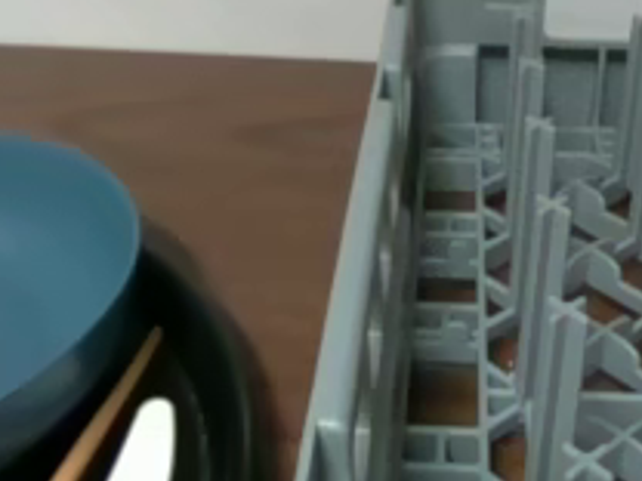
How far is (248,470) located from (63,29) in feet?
1.371

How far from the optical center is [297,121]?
557mm

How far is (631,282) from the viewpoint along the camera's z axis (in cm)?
41.1

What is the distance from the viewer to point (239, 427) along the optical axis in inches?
12.95

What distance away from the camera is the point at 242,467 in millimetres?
316

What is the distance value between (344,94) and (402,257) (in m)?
0.261

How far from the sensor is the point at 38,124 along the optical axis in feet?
1.847

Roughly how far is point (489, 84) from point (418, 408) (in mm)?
188

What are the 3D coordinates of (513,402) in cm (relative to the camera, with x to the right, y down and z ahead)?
(6.6, 5.5, 33.9)

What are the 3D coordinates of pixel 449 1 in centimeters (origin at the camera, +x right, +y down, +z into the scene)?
(6.1, -11.2, 46.3)

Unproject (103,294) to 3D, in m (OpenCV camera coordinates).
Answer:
(-0.079, 0.020, 0.381)

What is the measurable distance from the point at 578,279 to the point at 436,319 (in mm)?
67

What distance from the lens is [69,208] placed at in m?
0.410

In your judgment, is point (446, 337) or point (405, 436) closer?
point (405, 436)

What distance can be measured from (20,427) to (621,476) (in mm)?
187

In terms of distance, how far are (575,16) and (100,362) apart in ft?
0.937

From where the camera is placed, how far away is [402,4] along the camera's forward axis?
1.379 ft

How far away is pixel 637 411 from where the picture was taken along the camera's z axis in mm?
327

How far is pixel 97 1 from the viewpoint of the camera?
63.6cm
